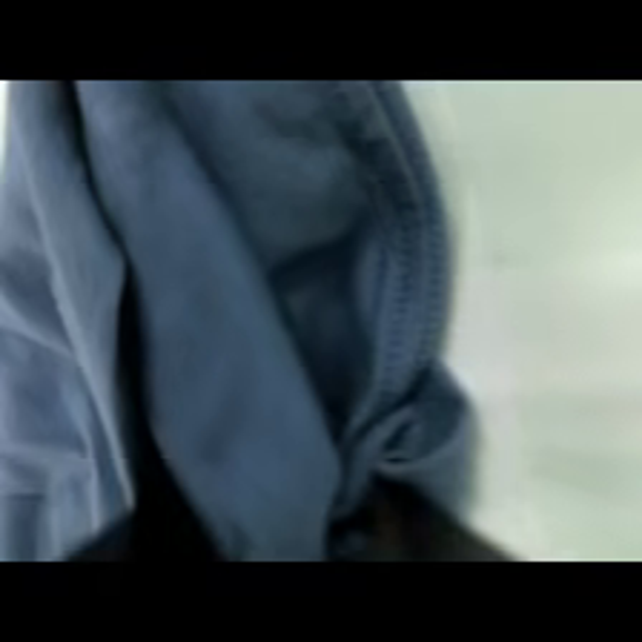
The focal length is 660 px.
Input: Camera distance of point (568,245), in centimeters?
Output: Roughly 11.8 centimeters.
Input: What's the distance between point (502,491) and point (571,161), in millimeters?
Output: It comes to 70 millimeters.
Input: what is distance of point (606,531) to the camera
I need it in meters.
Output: Its depth is about 0.129 meters.
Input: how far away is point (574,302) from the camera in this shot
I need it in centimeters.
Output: Roughly 12.0 centimeters from the viewpoint.
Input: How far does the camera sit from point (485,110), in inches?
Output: Somewhere near 4.7 inches.
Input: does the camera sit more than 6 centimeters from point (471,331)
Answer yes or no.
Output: Yes
